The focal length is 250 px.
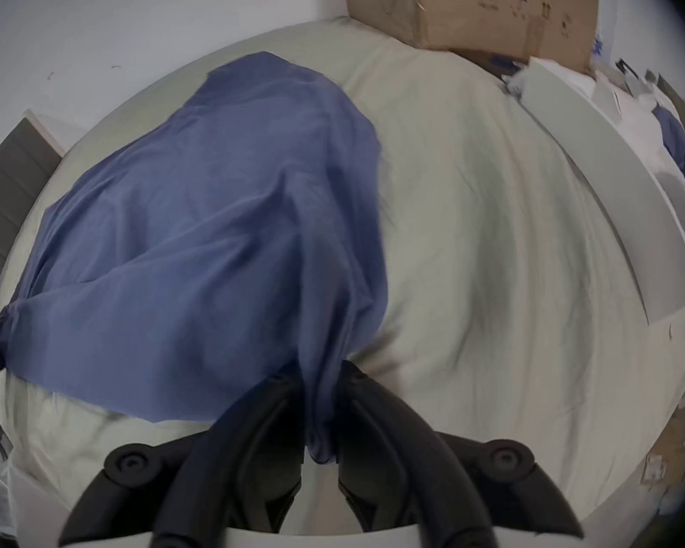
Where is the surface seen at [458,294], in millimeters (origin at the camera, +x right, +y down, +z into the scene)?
(61, 11, 121)

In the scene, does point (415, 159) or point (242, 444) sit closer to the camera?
point (242, 444)

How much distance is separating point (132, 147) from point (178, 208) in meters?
0.21

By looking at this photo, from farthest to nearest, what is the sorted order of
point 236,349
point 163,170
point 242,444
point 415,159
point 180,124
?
point 180,124 > point 163,170 > point 415,159 > point 236,349 > point 242,444

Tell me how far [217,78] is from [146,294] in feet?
1.03

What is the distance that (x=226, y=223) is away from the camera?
14.4 cm

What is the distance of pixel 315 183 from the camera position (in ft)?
0.49

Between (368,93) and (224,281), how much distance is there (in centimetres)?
23.4

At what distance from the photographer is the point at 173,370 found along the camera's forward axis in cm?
11.5

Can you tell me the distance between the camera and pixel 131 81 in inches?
20.62

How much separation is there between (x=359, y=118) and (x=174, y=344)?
0.693ft

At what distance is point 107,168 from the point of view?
21.6 centimetres

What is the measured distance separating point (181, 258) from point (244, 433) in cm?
12.3

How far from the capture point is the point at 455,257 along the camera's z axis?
12.9 centimetres

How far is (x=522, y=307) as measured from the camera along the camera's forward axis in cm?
11.2

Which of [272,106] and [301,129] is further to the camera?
[272,106]

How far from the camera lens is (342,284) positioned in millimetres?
120

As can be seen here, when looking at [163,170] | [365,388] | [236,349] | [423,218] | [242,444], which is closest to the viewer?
[242,444]

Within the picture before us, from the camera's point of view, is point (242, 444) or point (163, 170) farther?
point (163, 170)

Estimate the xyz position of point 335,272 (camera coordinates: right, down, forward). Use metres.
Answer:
(-0.004, -0.001, 0.121)

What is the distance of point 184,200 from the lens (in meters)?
0.17

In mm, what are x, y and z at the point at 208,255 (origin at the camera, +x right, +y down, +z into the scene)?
(-82, -11, 135)

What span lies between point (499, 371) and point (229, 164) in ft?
0.77
